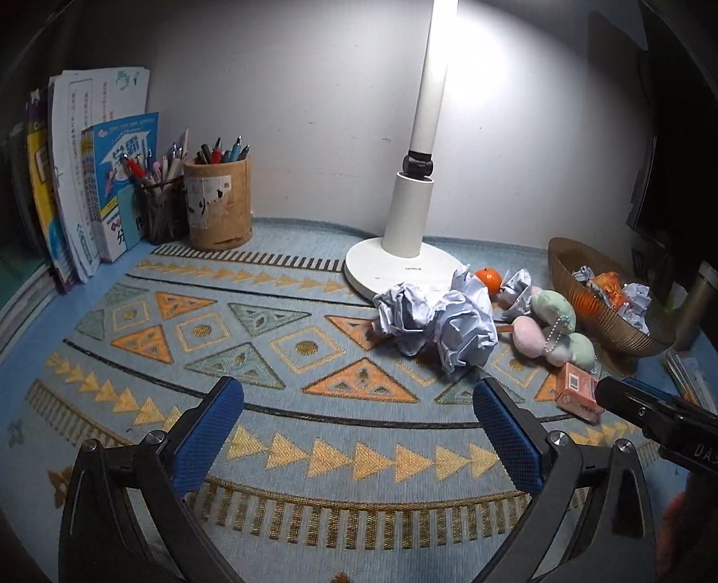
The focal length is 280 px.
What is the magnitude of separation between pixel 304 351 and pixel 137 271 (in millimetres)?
268

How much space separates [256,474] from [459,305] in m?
0.19

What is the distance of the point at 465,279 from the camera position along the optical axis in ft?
0.84

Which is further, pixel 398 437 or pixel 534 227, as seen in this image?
pixel 534 227

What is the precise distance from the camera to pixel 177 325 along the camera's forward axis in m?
0.22

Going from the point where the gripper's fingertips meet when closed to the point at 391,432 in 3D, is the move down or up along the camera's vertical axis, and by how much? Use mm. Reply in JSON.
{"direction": "down", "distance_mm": 55}

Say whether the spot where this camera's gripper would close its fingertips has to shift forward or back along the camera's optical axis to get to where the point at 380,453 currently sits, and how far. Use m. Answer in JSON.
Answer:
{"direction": "forward", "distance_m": 0.027}

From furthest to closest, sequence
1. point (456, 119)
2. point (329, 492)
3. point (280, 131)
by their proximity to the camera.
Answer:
point (280, 131) > point (456, 119) > point (329, 492)

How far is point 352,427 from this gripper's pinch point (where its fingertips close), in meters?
0.07

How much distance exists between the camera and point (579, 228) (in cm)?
36.4

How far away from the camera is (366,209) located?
38.9 centimetres

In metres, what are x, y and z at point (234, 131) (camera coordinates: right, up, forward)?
(-0.180, 0.248, 0.322)

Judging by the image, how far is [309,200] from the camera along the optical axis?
1.265ft

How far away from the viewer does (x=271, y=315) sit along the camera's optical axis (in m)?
0.25

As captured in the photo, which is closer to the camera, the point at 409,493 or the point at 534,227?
the point at 409,493

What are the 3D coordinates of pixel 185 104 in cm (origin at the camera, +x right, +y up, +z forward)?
(-26.7, 30.4, 28.8)

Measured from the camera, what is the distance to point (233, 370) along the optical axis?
19.6cm

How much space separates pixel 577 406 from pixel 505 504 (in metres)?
0.12

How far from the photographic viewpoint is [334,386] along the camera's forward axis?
7.77 inches

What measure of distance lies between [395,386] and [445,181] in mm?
297

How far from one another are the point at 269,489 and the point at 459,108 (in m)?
0.45

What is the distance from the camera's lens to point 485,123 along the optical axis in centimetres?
29.8

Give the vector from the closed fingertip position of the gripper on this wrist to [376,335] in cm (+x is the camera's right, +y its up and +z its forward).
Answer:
(1.9, 0.2, 11.6)

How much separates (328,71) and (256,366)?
1.202ft

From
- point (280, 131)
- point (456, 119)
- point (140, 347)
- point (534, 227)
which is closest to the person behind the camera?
point (140, 347)

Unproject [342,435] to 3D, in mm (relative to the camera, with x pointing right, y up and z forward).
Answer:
(-9, -90, 166)

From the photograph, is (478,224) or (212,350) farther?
(478,224)
